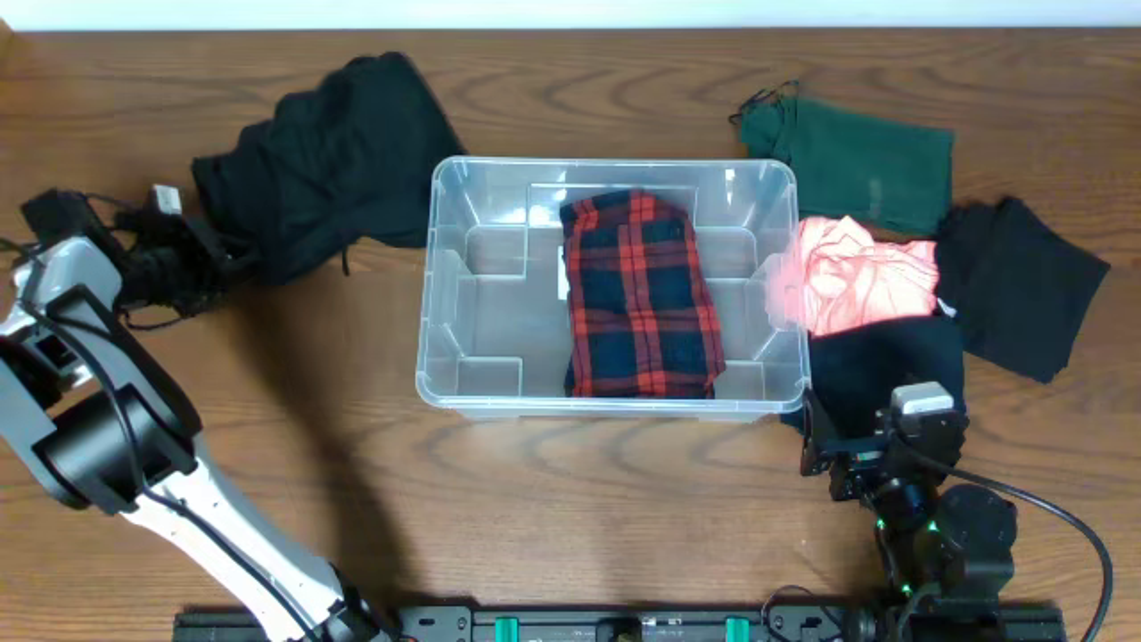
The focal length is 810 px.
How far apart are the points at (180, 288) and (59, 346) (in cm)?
29.9
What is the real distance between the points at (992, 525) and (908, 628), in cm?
10.4
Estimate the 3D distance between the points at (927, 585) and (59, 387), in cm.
65.3
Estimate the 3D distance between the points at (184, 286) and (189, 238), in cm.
5.1
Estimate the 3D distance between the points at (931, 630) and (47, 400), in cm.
65.6
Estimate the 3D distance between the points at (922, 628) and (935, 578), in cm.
3.8
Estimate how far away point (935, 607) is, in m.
0.615
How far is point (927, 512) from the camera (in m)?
0.603
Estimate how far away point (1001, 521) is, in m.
0.583
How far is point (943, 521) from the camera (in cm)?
58.4
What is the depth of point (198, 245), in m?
0.842
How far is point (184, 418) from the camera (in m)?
0.552
